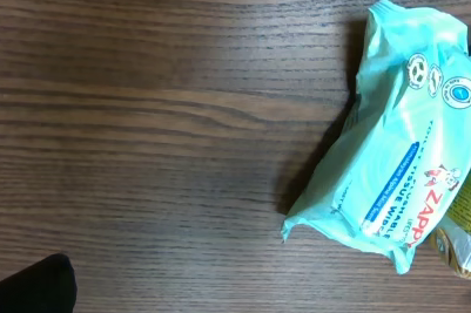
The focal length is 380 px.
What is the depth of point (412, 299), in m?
0.234
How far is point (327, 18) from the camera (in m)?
0.180
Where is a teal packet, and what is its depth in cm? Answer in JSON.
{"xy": [432, 92], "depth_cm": 15.9}
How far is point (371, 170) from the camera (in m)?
0.170
